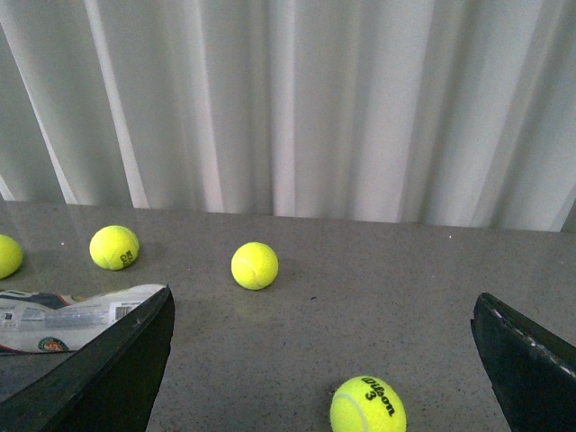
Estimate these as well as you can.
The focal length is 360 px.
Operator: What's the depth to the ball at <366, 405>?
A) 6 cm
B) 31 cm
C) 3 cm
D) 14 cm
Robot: B
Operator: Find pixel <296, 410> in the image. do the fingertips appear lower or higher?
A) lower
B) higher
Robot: B
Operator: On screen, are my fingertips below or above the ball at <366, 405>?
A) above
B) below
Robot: A
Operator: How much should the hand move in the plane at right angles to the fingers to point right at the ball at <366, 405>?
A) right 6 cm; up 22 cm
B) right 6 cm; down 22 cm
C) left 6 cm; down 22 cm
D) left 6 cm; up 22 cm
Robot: B
